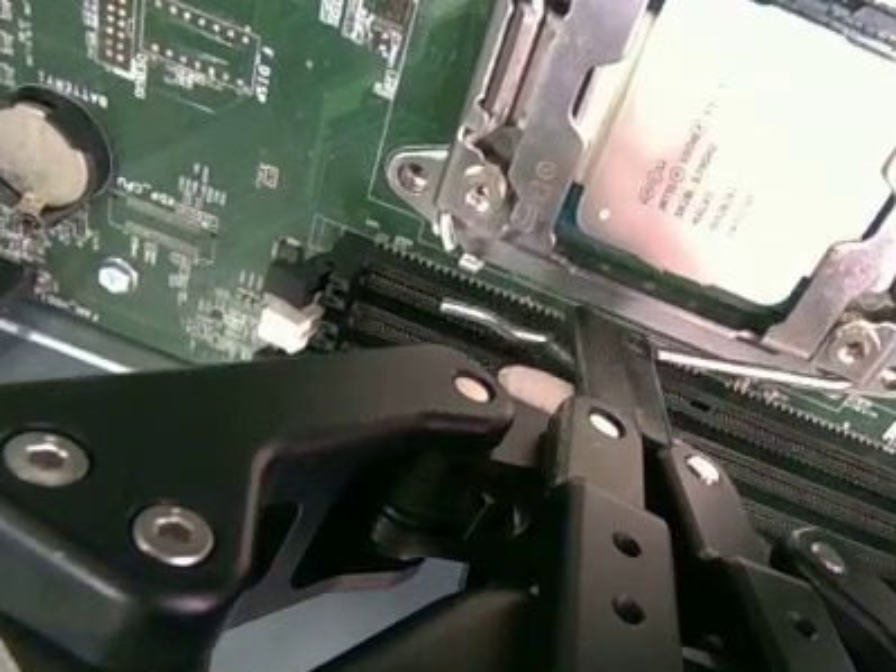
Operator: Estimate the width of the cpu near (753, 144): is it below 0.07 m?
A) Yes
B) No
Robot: A
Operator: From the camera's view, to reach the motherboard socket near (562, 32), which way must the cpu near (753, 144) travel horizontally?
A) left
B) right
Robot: A
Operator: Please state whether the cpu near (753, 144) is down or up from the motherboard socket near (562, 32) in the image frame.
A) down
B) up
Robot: A
